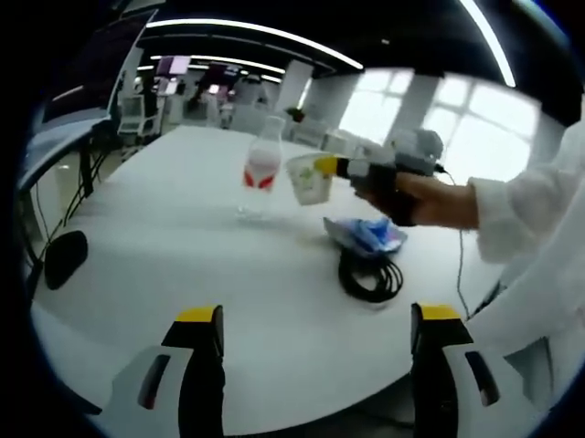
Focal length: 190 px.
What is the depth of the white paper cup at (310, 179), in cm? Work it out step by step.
Actual size ≈ 8.6 cm
Edges: (306, 155), (315, 204)
Size in the image = √((315 - 306)² + (204 - 155)²) = 50 px
Distance = focal length · actual size / size in the image = 190 · 8.6 / 50 = 32.7 cm
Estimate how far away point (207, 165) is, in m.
0.462
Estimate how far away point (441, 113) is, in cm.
204.2
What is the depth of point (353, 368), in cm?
16.6
